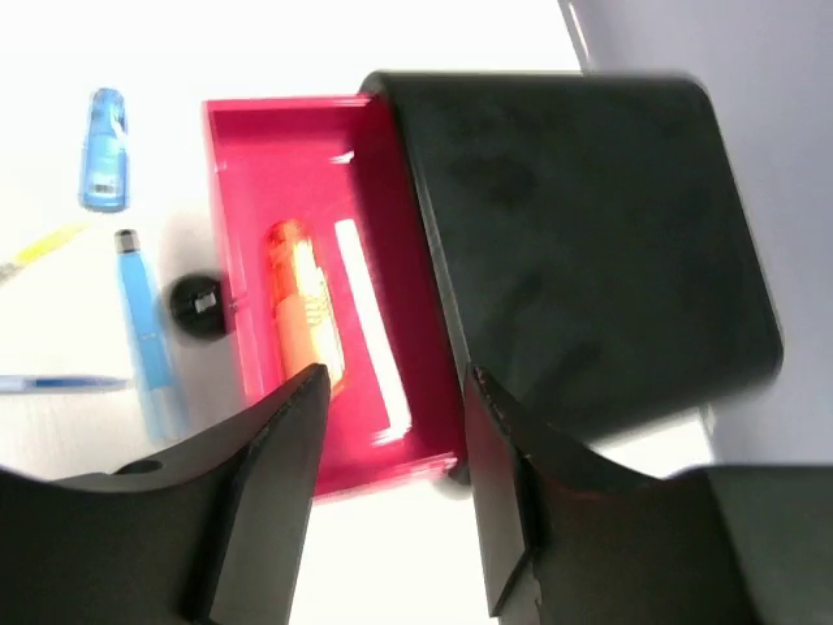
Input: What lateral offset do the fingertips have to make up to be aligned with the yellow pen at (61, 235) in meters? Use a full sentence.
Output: The left/right displacement of the yellow pen at (61, 235) relative to the tool tip is 0.222 meters left.
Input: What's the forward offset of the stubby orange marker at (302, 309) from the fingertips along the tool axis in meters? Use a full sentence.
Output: Counting only the direction the gripper points, the stubby orange marker at (302, 309) is ahead of the jaw tips by 0.066 meters.
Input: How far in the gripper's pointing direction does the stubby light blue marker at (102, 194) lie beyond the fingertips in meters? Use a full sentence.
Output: Ignoring sideways offset, the stubby light blue marker at (102, 194) is ahead of the fingertips along the gripper's axis by 0.183 meters.
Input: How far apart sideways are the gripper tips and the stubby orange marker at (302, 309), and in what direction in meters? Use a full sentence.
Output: The sideways correction needed to align the end effector with the stubby orange marker at (302, 309) is 0.045 meters left.
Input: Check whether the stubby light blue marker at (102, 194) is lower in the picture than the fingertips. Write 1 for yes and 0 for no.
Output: 0.
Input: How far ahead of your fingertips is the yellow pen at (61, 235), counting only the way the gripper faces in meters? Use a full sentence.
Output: The remaining forward travel before the fingers are even with the yellow pen at (61, 235) is 0.163 meters.
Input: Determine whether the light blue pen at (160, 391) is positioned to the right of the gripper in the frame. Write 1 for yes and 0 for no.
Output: 0
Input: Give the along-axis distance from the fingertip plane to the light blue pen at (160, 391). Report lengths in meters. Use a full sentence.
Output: Looking down the gripper's axis, the fingertips are behind the light blue pen at (160, 391) by 0.084 meters.
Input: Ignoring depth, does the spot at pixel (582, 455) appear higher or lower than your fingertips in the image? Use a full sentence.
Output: In the image, the spot at pixel (582, 455) appears lower than the fingertips.
